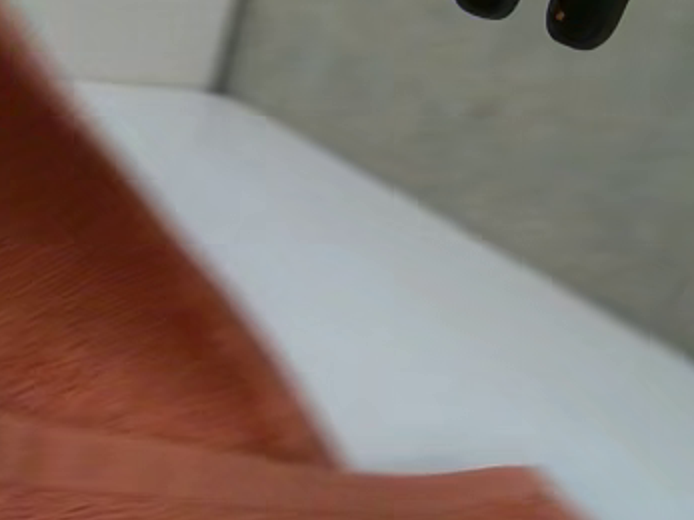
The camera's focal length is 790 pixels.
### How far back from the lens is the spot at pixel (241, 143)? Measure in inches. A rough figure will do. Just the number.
29

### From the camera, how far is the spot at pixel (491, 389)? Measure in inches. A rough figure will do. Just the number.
17

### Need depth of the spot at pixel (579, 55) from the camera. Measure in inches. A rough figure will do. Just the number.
24

